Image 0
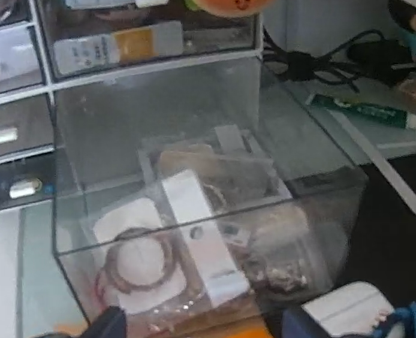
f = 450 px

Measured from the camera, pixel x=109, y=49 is 270 mm away.
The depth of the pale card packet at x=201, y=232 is 179 mm.
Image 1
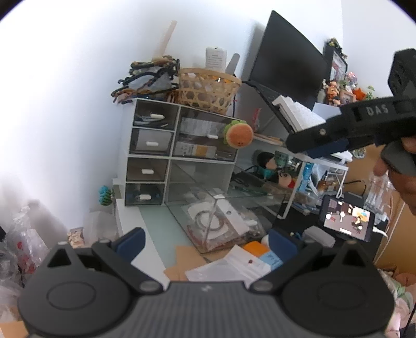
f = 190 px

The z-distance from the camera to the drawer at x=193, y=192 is 255 mm.
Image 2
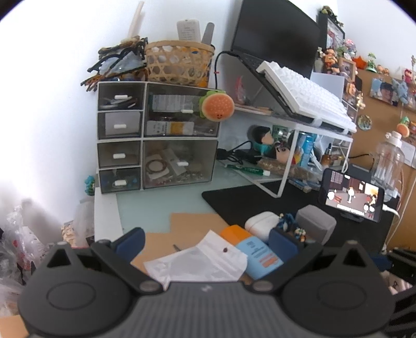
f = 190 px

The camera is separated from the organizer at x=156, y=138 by 299 mm.
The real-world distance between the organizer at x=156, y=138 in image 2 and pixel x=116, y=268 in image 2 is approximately 260 mm.
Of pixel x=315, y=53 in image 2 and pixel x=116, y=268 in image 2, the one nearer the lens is pixel x=116, y=268 in image 2.
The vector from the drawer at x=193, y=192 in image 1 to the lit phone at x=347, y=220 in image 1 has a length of 365 mm.
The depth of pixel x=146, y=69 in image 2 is 275 mm.
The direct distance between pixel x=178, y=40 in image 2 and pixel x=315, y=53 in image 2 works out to 554 mm.
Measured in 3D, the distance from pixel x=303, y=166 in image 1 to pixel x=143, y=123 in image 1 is 310 mm.
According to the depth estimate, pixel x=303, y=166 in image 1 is 355 mm from the camera.
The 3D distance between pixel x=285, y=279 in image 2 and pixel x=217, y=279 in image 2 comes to 124 mm.
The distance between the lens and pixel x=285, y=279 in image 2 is 61 mm.
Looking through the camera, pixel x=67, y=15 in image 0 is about 252 mm away.
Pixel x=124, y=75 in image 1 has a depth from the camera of 345 mm.
